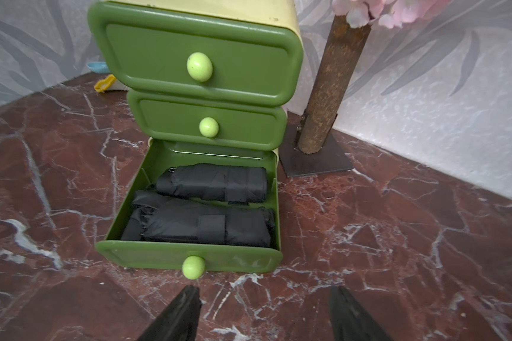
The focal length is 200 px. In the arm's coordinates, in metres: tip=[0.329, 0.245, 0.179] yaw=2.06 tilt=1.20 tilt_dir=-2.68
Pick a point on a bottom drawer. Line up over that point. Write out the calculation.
Bottom drawer: at (231, 259)
Spot straight below the gripper: (253, 338)
Error right in the picture ≈ -0.028 m
Error up in the picture ≈ 0.062 m
Picture right, in the arm's axes = (cos(yaw), sin(yaw)) = (cos(2.06), sin(2.06)) = (-0.470, 0.883)
Picture up, in the arm's axes = (-sin(yaw), cos(yaw)) = (-0.883, -0.470)
Move = error right · picture right + error up · picture up = -0.028 · (-0.470, 0.883) + 0.062 · (-0.883, -0.470) = (-0.042, -0.054) m
Target = tip + move = (0.329, 0.245) + (-0.042, -0.054) = (0.287, 0.191) m
Length of the move = √((-0.042)² + (-0.054)²) = 0.068 m
Lined up to begin with (within 0.02 m)? 0.068 ≥ 0.02, so no
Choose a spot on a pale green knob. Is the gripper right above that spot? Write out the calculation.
Pale green knob: at (194, 267)
Spot straight below the gripper: (253, 338)
Error right in the picture ≈ -0.068 m
Error up in the picture ≈ 0.051 m
Picture right, in the arm's axes = (cos(yaw), sin(yaw)) = (cos(2.06), sin(2.06)) = (-0.470, 0.883)
Picture up, in the arm's axes = (-sin(yaw), cos(yaw)) = (-0.883, -0.470)
Move = error right · picture right + error up · picture up = -0.068 · (-0.470, 0.883) + 0.051 · (-0.883, -0.470) = (-0.013, -0.084) m
Target = tip + move = (0.329, 0.245) + (-0.013, -0.084) = (0.316, 0.161) m
Length of the move = √((-0.013)² + (-0.084)²) = 0.085 m
Lined up (within 0.02 m)? 0.085 ≥ 0.02, so no
